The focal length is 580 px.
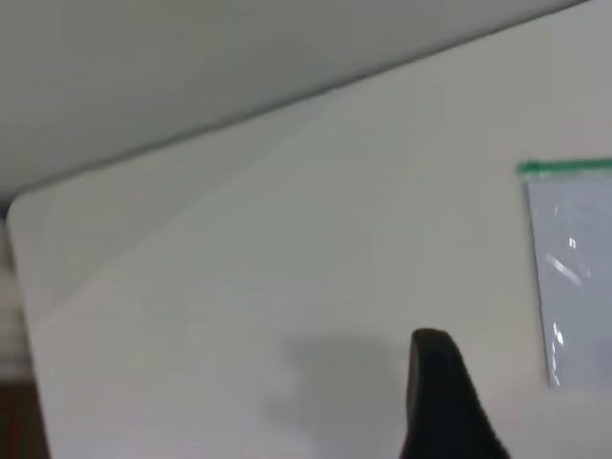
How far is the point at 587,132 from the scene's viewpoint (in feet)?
2.06

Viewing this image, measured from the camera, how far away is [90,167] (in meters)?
0.69

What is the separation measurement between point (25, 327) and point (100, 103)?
0.29 m

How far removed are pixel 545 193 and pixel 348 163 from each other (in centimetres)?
21.0

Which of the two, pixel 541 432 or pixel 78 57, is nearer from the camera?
pixel 78 57

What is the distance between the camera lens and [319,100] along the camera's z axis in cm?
67.3

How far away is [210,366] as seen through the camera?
0.62 metres

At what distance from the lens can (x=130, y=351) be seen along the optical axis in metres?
0.64

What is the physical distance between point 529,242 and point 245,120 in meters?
0.34

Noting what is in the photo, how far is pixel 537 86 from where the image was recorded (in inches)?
25.48

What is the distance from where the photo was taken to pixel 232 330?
62.9 cm

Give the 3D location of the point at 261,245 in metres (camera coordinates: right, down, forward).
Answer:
(-0.056, 0.010, 0.644)

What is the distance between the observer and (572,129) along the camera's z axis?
2.074 ft

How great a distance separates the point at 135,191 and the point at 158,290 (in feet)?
0.39

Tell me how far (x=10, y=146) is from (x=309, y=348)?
361 millimetres

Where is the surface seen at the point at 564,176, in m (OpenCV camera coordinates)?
(0.265, -0.063, 0.622)

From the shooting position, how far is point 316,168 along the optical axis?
656 mm

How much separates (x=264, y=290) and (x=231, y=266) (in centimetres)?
4.5

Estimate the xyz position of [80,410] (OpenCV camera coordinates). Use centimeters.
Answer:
(-24.7, 18.6, 63.1)

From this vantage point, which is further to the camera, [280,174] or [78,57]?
[280,174]

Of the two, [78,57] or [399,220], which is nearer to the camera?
[78,57]
